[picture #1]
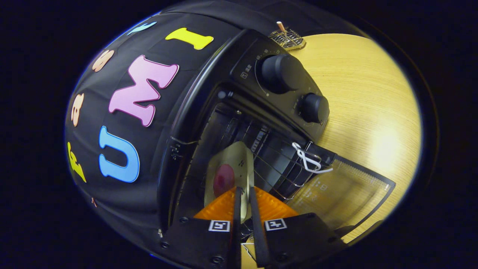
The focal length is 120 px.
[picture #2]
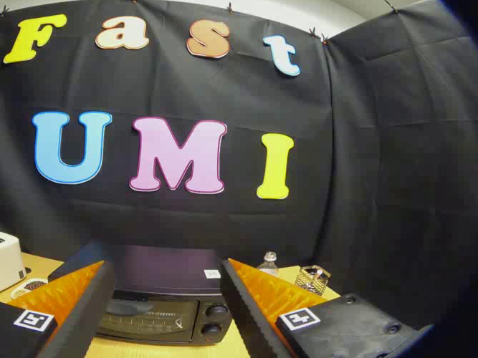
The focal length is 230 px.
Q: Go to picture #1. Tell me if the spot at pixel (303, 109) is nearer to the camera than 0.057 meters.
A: no
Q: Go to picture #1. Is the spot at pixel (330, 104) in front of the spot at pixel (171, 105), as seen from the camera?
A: yes
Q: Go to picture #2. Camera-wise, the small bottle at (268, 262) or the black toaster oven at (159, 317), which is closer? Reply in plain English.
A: The black toaster oven, by the look of it.
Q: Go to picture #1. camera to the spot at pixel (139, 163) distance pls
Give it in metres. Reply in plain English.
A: Approximately 0.446 meters.
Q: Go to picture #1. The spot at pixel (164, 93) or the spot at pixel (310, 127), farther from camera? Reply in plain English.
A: My answer is the spot at pixel (164, 93).
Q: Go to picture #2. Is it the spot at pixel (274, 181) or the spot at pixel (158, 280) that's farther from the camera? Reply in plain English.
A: The more distant is the spot at pixel (274, 181).
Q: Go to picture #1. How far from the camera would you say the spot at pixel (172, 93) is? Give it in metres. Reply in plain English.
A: Approximately 0.465 meters.
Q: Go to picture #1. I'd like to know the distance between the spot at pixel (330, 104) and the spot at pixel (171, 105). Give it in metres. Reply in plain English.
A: About 0.591 meters.
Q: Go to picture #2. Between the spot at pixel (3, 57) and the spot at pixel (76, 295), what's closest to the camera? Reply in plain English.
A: The spot at pixel (76, 295) is the nearer one.
